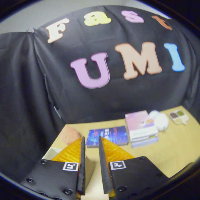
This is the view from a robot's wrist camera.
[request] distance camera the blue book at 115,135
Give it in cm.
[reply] about 52.1 centimeters
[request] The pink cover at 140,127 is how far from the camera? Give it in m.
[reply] about 0.470 meters
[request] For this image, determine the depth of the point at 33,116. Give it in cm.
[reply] about 62.2 centimeters
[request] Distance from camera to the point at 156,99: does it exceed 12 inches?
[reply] yes
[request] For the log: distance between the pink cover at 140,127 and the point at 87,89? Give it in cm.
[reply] about 54.5 centimeters
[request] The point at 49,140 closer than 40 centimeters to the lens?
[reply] no
